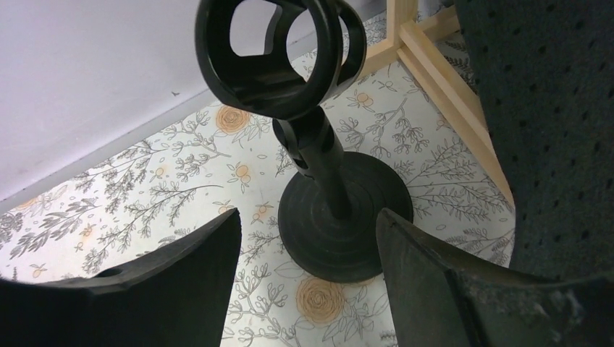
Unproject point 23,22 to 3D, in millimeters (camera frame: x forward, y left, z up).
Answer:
(238, 219, 119)

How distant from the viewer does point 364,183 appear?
0.843 feet

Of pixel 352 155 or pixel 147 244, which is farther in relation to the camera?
pixel 147 244

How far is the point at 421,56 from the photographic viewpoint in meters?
0.267

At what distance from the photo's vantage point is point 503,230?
0.241 m

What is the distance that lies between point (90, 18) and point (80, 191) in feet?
0.606

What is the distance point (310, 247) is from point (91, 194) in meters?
0.255

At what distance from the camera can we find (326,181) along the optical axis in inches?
6.39

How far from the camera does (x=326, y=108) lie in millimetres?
311

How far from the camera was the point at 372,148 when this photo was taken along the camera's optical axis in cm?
28.7

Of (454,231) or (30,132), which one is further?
(30,132)

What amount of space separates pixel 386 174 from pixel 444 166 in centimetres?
5.2

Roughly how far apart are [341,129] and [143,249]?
0.732 ft

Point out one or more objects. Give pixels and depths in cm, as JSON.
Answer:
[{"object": "empty stand", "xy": [318, 144], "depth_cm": 12.1}]

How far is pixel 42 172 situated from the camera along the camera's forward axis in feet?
1.184

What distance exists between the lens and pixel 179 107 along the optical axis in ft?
1.171

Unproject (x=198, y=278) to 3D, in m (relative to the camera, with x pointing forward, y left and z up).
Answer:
(0.092, 0.033, -0.030)
